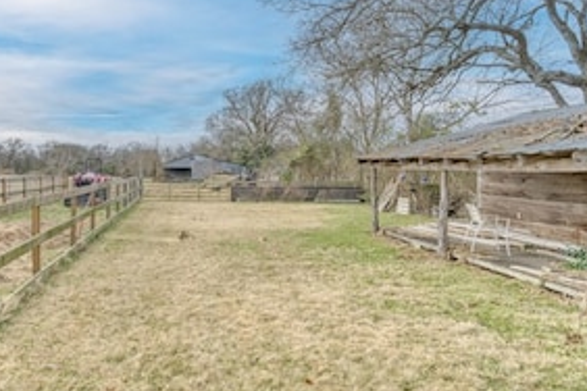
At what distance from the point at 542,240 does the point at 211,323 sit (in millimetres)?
8127

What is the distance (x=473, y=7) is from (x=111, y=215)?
1120 cm

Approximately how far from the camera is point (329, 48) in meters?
13.4

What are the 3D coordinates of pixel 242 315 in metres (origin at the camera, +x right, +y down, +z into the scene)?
(-0.63, 1.33, 6.07)

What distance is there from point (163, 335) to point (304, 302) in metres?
2.24

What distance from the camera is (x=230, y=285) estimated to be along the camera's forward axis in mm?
7555

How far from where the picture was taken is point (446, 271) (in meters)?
9.92

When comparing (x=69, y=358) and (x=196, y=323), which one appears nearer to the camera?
(x=69, y=358)

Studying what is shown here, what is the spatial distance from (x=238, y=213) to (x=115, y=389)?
55.7ft

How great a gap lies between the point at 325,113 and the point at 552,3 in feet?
56.8

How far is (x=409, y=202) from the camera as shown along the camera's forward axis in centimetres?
2300

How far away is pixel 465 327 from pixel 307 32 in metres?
7.77

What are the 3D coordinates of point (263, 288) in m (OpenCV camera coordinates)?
(-0.49, 1.27, 7.57)

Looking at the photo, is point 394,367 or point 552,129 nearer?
point 394,367

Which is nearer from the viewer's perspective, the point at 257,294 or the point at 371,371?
the point at 371,371

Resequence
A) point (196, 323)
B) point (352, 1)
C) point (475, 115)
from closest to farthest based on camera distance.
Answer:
point (196, 323)
point (352, 1)
point (475, 115)

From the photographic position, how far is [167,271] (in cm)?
828

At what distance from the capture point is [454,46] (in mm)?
15962

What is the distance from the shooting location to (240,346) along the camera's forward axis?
16.4ft

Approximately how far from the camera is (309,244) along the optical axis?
41.0ft

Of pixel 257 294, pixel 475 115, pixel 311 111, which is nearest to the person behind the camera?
pixel 257 294

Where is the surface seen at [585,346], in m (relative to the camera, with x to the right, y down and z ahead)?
(2.56, 1.38, 5.91)

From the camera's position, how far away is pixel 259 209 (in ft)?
76.3
